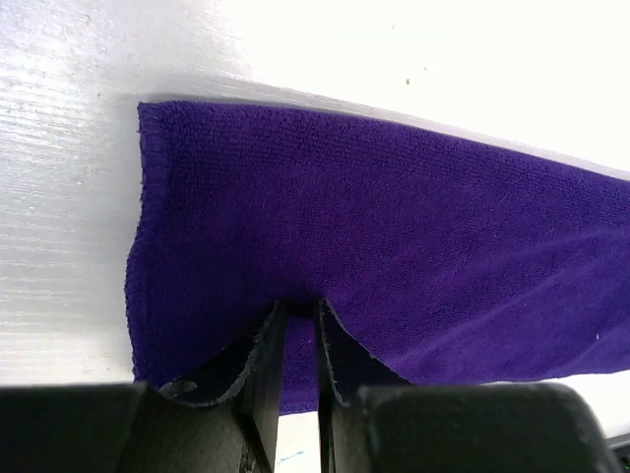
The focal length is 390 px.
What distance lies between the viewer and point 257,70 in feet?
0.331

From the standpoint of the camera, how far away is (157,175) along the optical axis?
102 millimetres

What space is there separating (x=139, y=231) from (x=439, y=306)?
12.8 cm

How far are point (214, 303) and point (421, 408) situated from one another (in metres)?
0.112

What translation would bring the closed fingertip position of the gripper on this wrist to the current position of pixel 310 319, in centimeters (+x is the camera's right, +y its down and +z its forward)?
(0.4, 0.7, 0.5)

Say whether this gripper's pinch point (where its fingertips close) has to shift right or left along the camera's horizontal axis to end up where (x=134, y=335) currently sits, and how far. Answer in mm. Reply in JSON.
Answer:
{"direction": "left", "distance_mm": 55}

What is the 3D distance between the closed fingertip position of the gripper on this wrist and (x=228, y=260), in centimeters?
3.6

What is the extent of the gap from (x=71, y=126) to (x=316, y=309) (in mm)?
87

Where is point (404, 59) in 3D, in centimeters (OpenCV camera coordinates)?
(2.4, -5.3, 11.2)

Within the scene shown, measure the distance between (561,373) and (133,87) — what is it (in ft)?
0.978

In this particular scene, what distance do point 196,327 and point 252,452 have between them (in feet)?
0.246

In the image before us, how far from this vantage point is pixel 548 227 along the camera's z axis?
16.8 cm

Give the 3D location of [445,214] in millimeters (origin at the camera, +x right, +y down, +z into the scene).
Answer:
(47, -10, 146)

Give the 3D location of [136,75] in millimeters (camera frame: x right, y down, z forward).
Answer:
(-45, -40, 92)

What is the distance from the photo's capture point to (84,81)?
0.293 feet

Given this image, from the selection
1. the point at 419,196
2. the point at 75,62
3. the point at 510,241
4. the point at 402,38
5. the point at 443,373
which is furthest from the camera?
the point at 443,373

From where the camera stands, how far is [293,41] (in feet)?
0.329

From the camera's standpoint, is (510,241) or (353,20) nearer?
(353,20)

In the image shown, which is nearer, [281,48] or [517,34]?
[281,48]

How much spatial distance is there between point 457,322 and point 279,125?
0.130 meters

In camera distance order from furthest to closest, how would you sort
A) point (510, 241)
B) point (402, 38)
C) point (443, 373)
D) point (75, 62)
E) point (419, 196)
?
point (443, 373)
point (510, 241)
point (419, 196)
point (402, 38)
point (75, 62)

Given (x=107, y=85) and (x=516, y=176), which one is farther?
(x=516, y=176)

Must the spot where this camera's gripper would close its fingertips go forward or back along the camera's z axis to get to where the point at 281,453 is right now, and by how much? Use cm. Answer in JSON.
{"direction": "forward", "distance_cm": 6.6}

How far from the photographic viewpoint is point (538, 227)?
16.6 cm

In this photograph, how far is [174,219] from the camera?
0.111 metres

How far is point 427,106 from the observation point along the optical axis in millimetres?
124

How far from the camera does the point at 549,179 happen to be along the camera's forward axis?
15.4cm
